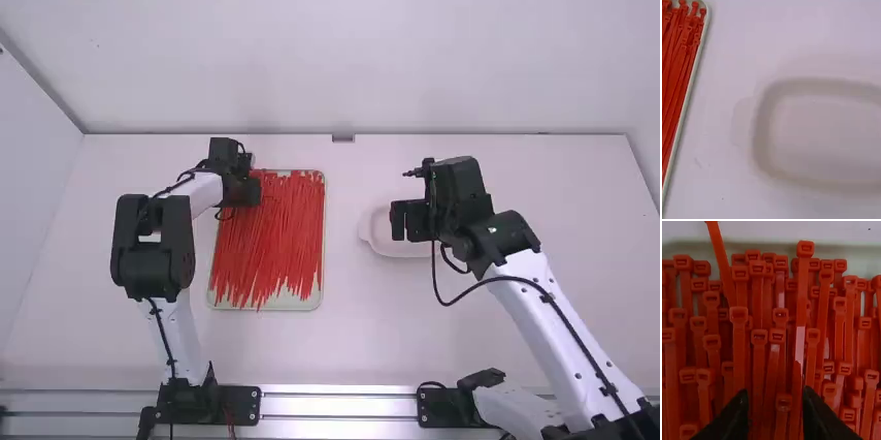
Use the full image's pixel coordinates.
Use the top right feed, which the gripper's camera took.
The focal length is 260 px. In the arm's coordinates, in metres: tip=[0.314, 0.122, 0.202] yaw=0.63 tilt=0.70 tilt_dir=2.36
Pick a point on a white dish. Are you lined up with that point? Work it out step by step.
White dish: pixel (831, 132)
Where the gripper would land if lowered vertically: (804, 191)
Gap right in the image ≈ 0.037 m
Gap up in the image ≈ 0.073 m
Image right, in the arm's axes = (cos(yaw), sin(yaw)) = (cos(0.63), sin(0.63)) = (0.808, 0.589)
Image up, in the arm's axes = (-sin(yaw), cos(yaw)) = (-0.589, 0.808)
Move = gap right × image right + gap up × image up = 0.037 × (0.808, 0.589) + 0.073 × (-0.589, 0.808) = (-0.013, 0.081) m
Goal = tip + move = (0.314, 0.122) + (-0.013, 0.081) = (0.301, 0.203) m
Length of the move = √((-0.013)² + 0.081²) = 0.082 m
Lined up (within 0.02 m)? 0.082 ≥ 0.02, so no
